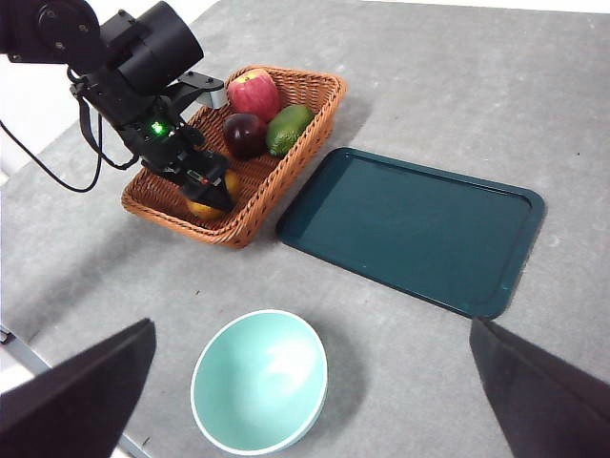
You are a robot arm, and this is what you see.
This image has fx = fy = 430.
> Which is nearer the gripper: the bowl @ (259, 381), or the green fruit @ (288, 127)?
The bowl.
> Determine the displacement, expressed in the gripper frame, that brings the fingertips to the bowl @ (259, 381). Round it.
5 centimeters to the left, 21 centimeters down, 23 centimeters forward.
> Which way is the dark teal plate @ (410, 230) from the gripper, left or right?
Right.
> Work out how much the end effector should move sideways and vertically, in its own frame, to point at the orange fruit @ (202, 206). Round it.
13 centimeters to the left, 9 centimeters down.
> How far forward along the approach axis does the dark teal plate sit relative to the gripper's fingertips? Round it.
33 centimeters.
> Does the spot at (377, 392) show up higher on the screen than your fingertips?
No.
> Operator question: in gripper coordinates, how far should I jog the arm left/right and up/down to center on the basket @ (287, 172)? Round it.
3 centimeters to the left, 5 centimeters down.
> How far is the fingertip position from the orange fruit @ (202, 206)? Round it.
42 centimeters.
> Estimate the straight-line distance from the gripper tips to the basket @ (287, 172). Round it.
40 centimeters.
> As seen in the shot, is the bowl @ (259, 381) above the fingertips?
No.
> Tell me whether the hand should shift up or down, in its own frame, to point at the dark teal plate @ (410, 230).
Down.
